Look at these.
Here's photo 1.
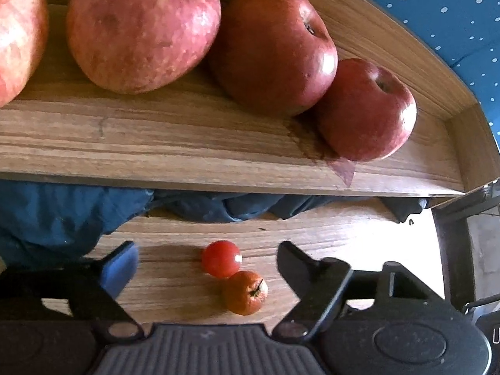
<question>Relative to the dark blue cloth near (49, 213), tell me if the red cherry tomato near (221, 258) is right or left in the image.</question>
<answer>right</answer>
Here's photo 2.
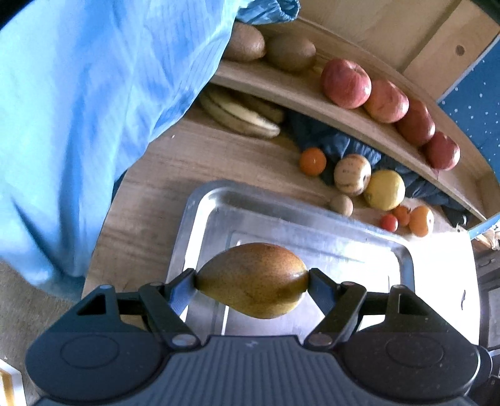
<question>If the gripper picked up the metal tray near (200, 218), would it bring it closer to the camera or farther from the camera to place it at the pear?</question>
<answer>closer</answer>
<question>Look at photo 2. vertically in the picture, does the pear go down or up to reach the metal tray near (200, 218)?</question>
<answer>up</answer>
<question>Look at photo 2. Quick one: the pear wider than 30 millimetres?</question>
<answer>yes</answer>
